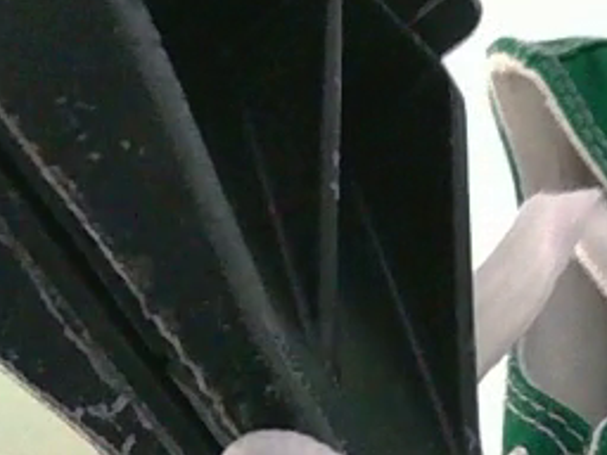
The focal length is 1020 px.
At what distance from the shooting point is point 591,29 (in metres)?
0.393

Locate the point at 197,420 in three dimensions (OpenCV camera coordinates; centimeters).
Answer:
(-0.9, 1.7, 8.8)

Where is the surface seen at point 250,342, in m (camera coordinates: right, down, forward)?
(-0.004, 0.010, 0.085)

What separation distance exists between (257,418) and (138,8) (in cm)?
3.4

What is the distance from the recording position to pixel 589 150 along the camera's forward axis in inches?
6.65

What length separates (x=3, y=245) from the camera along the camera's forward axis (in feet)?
0.291

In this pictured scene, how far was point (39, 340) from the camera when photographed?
0.090 m

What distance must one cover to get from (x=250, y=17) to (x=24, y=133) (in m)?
0.041

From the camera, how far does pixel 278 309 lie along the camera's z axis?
0.307 feet

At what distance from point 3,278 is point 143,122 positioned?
0.019m

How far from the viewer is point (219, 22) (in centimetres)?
11.8

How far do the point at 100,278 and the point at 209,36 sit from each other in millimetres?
39

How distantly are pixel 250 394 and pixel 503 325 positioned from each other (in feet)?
0.184

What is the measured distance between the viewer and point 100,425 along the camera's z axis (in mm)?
90

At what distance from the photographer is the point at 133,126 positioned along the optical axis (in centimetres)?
8.4

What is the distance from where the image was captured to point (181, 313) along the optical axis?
0.279 ft

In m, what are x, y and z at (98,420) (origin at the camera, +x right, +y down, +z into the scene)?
(-0.017, 0.017, 0.090)
